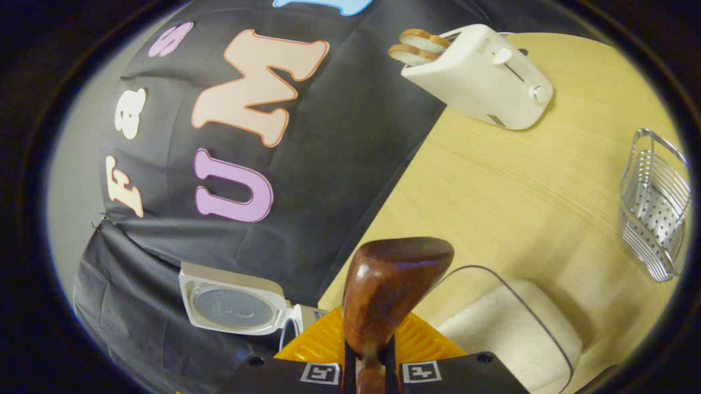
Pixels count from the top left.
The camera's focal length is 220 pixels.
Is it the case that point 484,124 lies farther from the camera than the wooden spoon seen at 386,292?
Yes.
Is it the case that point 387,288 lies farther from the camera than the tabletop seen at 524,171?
No.
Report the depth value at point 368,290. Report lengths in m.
Approx. 0.064 m.
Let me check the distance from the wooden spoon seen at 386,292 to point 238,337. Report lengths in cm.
Approx. 109.7 cm.
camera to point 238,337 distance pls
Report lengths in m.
Approx. 0.702 m.
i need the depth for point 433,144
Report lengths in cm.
Approx. 45.6 cm.
